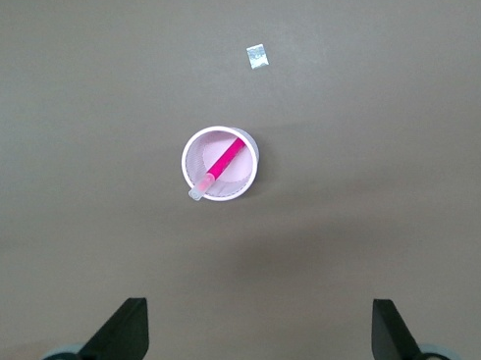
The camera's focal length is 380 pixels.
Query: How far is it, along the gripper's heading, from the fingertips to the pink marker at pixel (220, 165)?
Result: 0.314 m
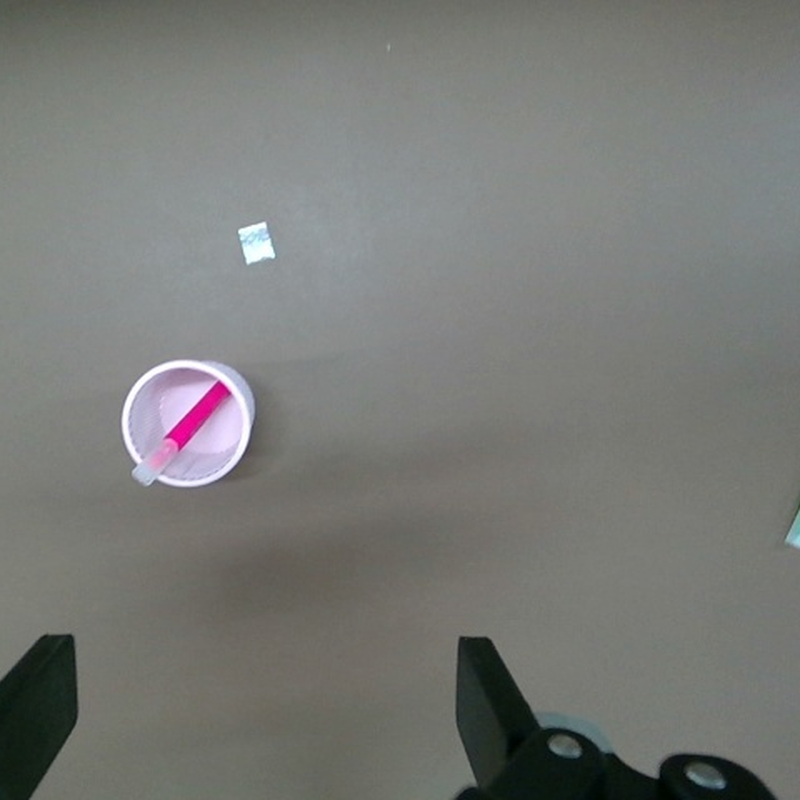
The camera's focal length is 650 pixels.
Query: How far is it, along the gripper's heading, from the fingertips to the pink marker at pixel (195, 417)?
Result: 0.324 m
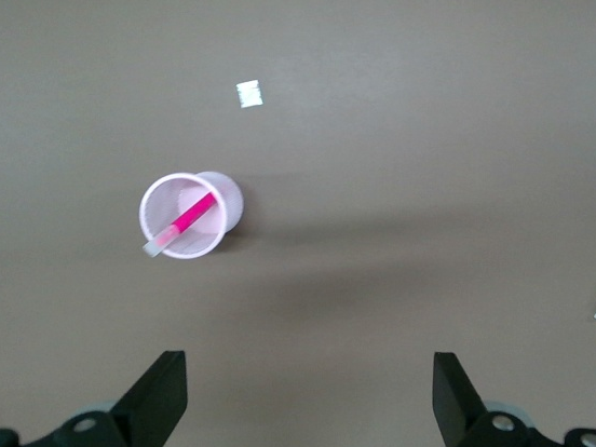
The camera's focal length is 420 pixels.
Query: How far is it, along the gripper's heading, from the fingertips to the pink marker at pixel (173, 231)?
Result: 0.274 m
